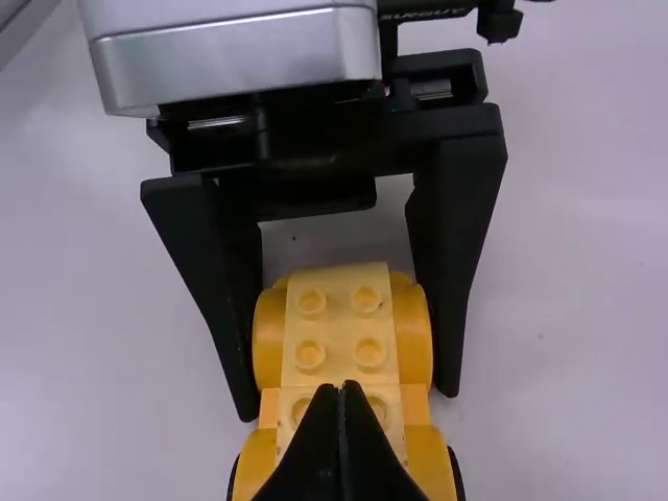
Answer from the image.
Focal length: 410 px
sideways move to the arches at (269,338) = left by 0.8 in
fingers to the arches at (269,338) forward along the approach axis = 0.9 in
